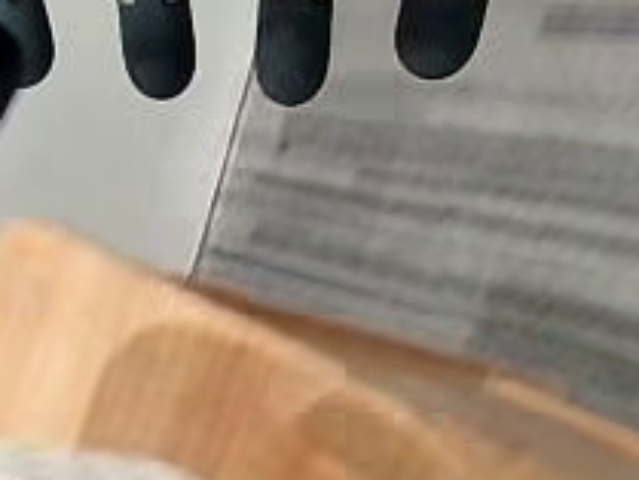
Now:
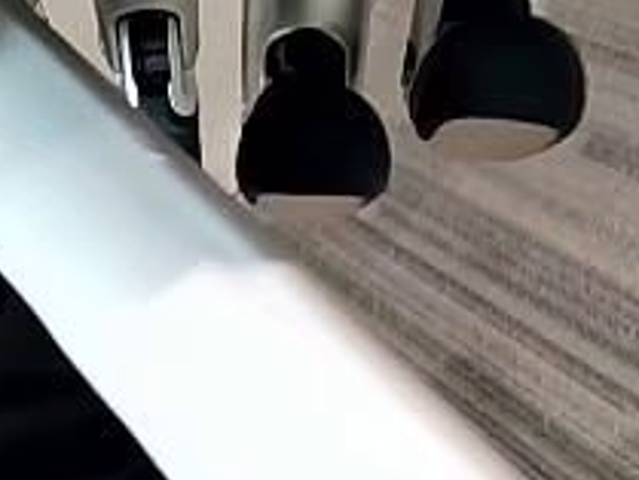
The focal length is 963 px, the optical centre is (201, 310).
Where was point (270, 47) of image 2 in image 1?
moved
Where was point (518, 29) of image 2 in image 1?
moved
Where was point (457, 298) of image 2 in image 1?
[473, 229]
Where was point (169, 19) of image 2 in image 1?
on the gripper
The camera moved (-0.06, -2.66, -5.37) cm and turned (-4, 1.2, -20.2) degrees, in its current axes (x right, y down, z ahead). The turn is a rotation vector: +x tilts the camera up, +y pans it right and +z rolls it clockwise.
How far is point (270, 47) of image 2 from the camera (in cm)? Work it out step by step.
Same point in image 1: it moved, so can't triangulate
Depth by eye ≈ 13.5 cm
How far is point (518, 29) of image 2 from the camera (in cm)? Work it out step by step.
Same point in image 1: it moved, so can't triangulate
Depth by eye ≈ 13.2 cm
